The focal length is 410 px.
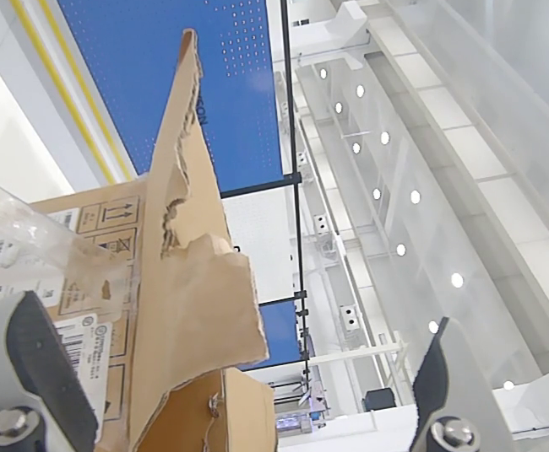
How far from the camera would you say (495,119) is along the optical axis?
643.5cm

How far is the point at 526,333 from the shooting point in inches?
213.74

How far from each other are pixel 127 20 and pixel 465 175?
17.728 ft

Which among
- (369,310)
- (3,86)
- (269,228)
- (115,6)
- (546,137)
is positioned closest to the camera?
(3,86)

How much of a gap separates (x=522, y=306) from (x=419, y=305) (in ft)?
5.712

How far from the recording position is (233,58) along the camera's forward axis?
89.25 inches

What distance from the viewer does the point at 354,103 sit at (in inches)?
339.53

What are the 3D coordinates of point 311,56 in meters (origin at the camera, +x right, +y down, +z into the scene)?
(0.663, -3.131, 8.263)

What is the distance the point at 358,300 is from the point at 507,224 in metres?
2.578

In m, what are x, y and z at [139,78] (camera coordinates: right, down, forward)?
(-0.704, -0.768, 2.215)

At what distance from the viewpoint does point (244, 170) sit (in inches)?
109.55

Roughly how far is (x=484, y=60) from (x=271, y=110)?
214.31 inches

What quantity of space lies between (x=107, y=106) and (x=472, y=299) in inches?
222.51

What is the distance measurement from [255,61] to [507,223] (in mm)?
4623

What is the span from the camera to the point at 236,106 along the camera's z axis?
245.4cm

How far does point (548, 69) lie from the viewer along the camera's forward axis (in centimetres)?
568.6

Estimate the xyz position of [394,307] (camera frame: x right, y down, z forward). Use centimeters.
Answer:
(213.3, 143.9, 716.9)

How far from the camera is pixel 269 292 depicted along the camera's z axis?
3830mm

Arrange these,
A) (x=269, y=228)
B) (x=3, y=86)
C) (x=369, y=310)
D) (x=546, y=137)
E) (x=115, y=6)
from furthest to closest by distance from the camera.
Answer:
(x=369, y=310) → (x=546, y=137) → (x=269, y=228) → (x=115, y=6) → (x=3, y=86)

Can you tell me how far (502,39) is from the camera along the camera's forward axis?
6390 millimetres

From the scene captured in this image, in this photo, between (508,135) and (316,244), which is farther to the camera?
(316,244)

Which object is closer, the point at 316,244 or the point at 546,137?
the point at 546,137
